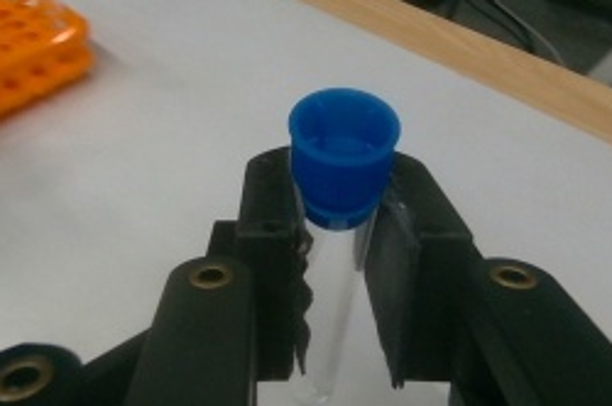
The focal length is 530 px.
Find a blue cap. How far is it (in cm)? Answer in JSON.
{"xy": [346, 128], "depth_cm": 7.6}
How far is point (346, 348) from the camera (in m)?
0.26
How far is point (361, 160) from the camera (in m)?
0.07
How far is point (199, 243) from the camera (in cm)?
30.9
